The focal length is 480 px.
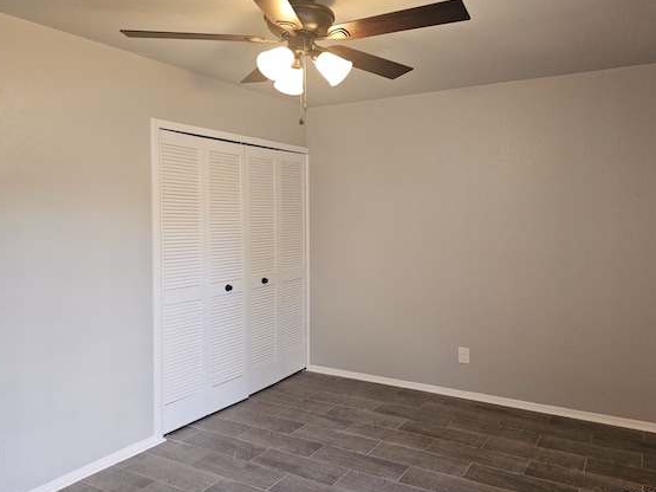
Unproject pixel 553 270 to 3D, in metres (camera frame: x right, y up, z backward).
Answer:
(1.63, -0.17, -3.41)

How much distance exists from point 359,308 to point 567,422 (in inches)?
71.7

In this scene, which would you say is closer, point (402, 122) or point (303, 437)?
point (303, 437)

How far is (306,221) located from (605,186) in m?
2.45

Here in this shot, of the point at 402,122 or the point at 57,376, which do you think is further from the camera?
the point at 402,122

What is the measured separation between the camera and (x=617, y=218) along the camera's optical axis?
319 centimetres

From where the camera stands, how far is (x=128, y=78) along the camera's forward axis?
2930 mm

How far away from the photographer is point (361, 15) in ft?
7.65

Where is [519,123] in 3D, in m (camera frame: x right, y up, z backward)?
(1.41, 0.90, -3.48)

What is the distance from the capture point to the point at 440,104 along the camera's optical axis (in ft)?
12.4

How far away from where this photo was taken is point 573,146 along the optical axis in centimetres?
330

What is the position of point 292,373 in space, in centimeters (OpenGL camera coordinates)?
(-32, -115, -438)

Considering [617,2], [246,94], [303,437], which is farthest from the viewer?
[246,94]

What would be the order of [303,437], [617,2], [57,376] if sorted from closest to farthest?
[617,2] < [57,376] < [303,437]

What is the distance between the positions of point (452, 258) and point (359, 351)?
119cm

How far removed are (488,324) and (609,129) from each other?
1616 mm

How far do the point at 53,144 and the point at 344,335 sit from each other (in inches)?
107

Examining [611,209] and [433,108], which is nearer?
[611,209]

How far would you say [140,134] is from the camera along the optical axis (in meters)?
3.00

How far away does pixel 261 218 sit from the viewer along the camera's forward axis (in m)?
3.96

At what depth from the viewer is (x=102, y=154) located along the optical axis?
110 inches

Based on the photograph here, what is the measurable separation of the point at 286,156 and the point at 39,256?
2.19 m

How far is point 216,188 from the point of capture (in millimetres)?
3513
